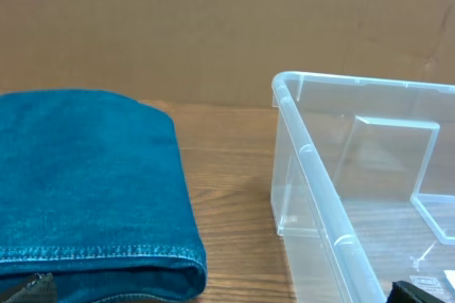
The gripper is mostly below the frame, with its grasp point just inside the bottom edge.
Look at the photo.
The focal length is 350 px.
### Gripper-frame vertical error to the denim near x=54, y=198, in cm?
6.6 cm down.

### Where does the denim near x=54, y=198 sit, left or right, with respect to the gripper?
Left.

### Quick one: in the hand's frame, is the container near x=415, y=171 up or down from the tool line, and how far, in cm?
9.5 cm down.

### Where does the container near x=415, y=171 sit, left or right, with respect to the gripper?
Right.

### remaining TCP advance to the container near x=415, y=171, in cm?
27.7 cm.

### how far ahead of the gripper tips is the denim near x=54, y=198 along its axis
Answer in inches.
6.5 in.

